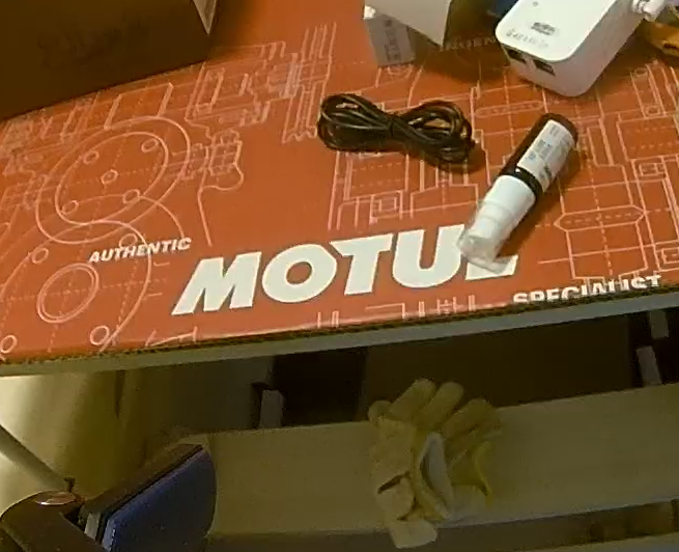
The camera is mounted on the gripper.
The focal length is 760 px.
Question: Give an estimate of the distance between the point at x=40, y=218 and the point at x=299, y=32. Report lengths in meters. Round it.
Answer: around 0.22 meters

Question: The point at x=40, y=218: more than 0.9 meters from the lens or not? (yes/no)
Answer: no

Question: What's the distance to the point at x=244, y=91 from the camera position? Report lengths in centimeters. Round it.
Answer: around 51 centimeters

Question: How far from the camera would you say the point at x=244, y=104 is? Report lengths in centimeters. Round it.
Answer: around 51 centimeters

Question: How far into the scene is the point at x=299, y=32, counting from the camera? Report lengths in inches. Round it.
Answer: around 21 inches

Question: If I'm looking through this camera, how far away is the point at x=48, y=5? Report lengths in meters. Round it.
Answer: around 0.51 meters

